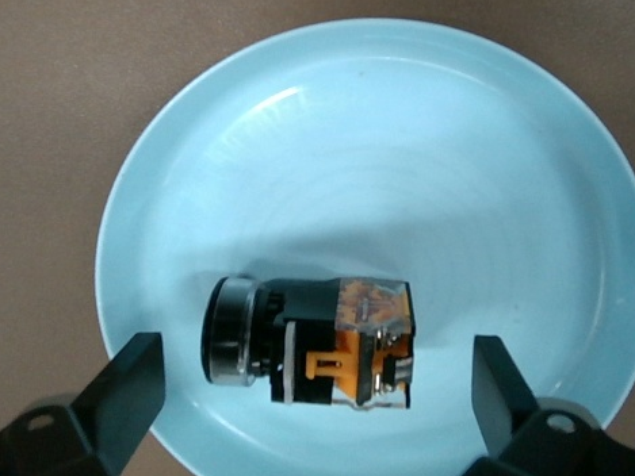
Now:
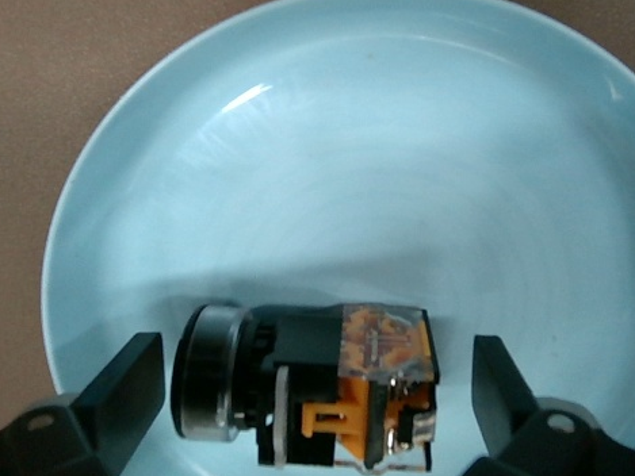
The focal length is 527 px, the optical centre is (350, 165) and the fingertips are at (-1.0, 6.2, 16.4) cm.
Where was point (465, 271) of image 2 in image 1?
[441, 250]
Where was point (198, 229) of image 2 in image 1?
[220, 214]
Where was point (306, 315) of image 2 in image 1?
[310, 286]
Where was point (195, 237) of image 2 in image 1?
[218, 221]
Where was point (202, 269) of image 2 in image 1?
[224, 248]
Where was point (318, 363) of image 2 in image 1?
[319, 319]
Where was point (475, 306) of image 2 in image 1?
[449, 278]
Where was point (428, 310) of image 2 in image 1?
[410, 282]
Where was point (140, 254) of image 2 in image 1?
[172, 236]
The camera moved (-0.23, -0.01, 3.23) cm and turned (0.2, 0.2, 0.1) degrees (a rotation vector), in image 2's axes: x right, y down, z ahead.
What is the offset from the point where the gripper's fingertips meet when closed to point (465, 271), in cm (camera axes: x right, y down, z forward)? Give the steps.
Match in image 1: (441, 250)
Lens distortion: small
Corrected for the turn = (441, 250) rotated by (-0.2, -0.2, -0.1) degrees = (439, 252)
Disparity in x = 439 − 465 = -26 px
Pixels from centre = 439 − 350 = 89 px
Depth = (focal length × move right − pixels from centre × move ahead) / disparity = (527 × (-0.23) − 89 × 3.23) / (-26) = (-121.21 − 287.47) / (-26) = -408.68 / (-26) = 15.7 cm
Right of the camera = (x − centre x) × depth / focal length = (465 − 350) × 15.7 / 527 = 3.4 cm
Down from the camera = (y − centre y) × depth / focal length = (271 − 165) × 15.7 / 527 = 3.2 cm
From the fingertips = (right, down, depth) − fingertips = (3.4, 3.2, 15.7) − (-1.0, 6.2, 16.4) = (4.4, -3.0, -0.7) cm
Between the fingers? no
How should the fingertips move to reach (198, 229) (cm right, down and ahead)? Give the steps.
Match in image 1: (220, 214)
Lens distortion: small
Corrected for the turn = (220, 214) rotated by (-0.2, -0.2, -0.1) degrees = (218, 216)
Disparity in x = 218 − 198 = 20 px
Pixels from centre = 218 − 350 = -132 px
Depth = (focal length × move right − pixels from centre × move ahead) / disparity = (527 × (-0.23) − (-132) × 3.23) / 20 = (-121.21 − (-426.36)) / 20 = 305.15 / 20 = 15.3 cm
Right of the camera = (x − centre x) × depth / focal length = (198 − 350) × 15.3 / 527 = -4.4 cm
Down from the camera = (y − centre y) × depth / focal length = (229 − 165) × 15.3 / 527 = 1.9 cm
From the fingertips = (right, down, depth) − fingertips = (-4.4, 1.9, 15.3) − (-1.0, 6.2, 16.4) = (-3.4, -4.3, -1.1) cm
Between the fingers? no
